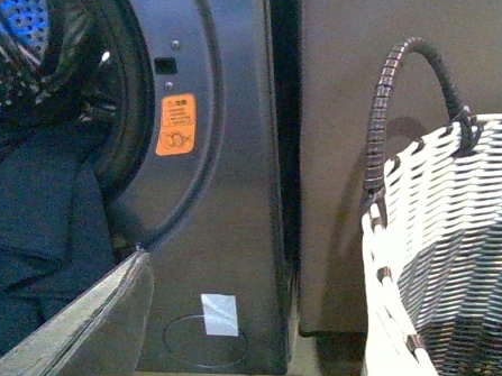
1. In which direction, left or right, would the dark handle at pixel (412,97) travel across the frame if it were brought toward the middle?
Left
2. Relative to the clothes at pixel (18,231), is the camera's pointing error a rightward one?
Yes
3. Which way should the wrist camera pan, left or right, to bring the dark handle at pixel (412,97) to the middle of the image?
Right
